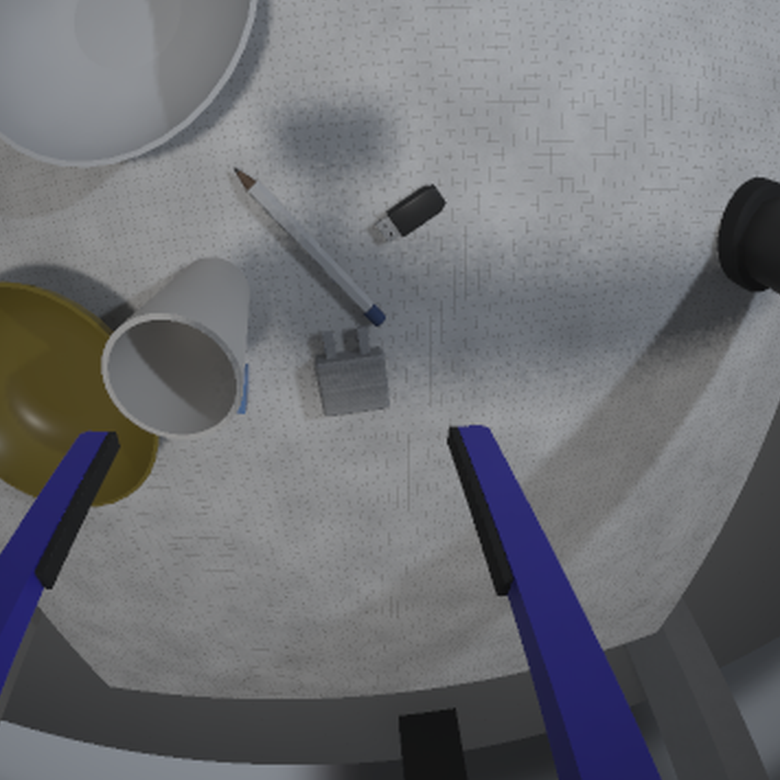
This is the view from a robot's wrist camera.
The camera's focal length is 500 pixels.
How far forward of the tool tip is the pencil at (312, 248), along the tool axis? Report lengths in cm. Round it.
20 centimetres
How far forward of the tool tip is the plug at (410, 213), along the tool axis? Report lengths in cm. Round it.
20 centimetres
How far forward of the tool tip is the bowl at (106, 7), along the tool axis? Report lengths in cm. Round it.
20 centimetres
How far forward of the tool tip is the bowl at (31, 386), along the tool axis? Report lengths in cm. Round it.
21 centimetres
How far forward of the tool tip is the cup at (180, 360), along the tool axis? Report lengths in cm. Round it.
16 centimetres
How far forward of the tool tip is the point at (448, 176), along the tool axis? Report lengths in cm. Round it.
21 centimetres
